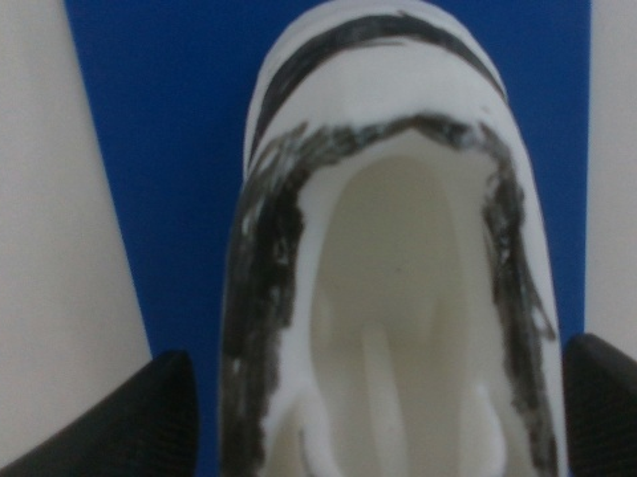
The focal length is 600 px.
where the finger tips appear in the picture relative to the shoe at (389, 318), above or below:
below
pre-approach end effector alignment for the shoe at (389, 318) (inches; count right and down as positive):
[0.0, -1.1]
